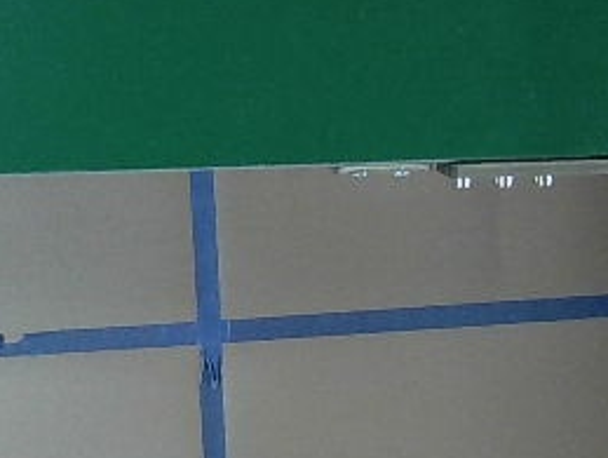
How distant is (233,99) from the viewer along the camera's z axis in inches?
14.76

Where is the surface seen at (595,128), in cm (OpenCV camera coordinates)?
(9.8, -3.4, 38.8)

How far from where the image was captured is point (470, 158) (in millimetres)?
385

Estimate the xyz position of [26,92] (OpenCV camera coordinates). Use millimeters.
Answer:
(-94, -46, 368)

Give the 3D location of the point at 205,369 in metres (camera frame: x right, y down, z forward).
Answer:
(-0.042, 0.060, 0.463)

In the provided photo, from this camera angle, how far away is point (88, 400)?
18.12 inches

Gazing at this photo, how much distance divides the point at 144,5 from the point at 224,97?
1.58 inches

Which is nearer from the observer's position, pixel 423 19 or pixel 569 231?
pixel 423 19

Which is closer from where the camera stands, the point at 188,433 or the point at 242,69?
the point at 242,69

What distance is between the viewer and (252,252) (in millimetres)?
456

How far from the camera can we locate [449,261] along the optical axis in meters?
0.465

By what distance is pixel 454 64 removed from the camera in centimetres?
38.1

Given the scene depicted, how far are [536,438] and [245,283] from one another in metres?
0.145

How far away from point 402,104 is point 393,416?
0.509ft

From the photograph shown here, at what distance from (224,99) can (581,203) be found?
0.171 metres

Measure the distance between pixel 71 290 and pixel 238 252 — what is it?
7.2 cm

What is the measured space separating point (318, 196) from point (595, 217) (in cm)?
11.5

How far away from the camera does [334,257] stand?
460 mm

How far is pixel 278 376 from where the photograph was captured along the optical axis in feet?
1.531

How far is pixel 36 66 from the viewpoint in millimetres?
367

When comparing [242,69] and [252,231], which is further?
[252,231]
